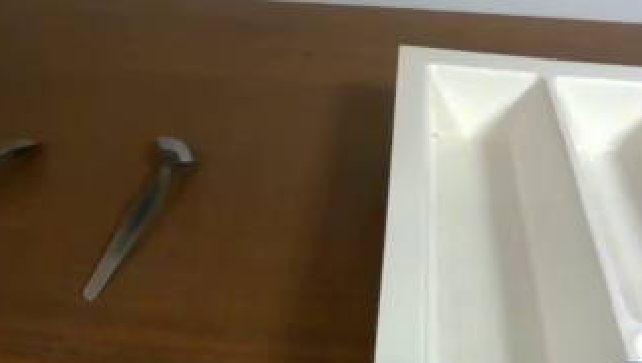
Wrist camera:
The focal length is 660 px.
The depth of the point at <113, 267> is 33.2 cm.
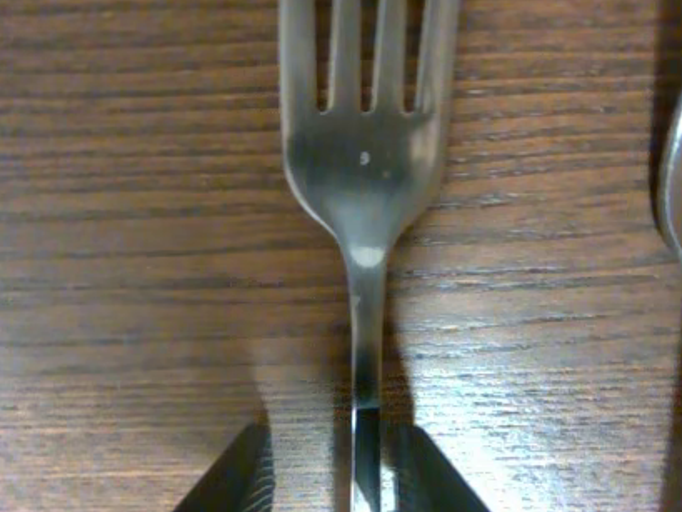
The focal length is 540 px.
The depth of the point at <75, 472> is 9.7 cm.
